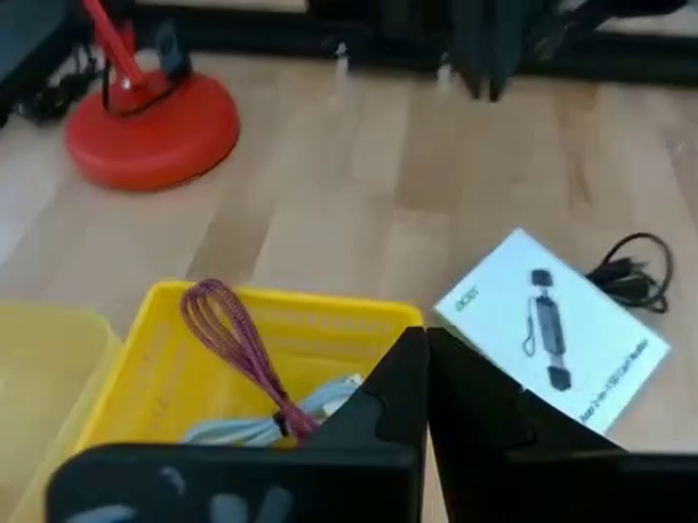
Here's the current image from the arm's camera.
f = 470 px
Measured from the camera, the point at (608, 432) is 264mm away.
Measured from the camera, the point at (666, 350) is 269mm away.
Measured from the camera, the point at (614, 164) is 402mm away.
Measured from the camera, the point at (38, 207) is 394mm away.
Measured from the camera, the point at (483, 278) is 295mm away.
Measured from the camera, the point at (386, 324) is 264mm away.
